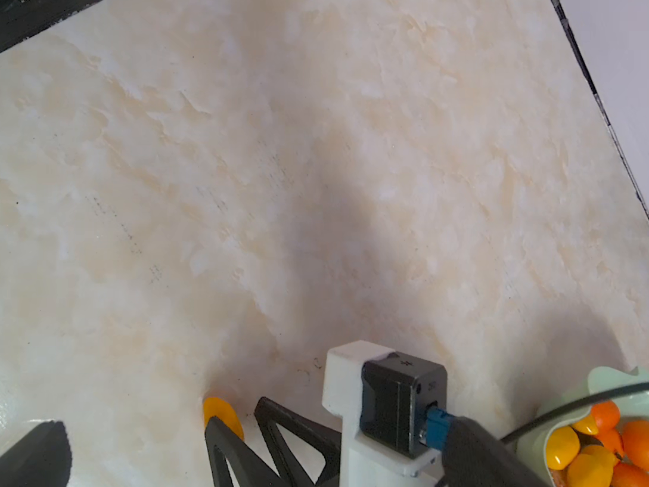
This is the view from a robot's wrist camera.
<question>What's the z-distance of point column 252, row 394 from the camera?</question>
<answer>294 mm.</answer>
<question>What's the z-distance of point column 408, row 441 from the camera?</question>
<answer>171 mm.</answer>
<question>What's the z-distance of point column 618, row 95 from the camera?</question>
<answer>560 mm.</answer>
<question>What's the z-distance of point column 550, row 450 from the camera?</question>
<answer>395 mm.</answer>
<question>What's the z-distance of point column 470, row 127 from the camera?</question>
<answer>421 mm.</answer>
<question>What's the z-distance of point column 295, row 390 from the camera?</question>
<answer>313 mm.</answer>
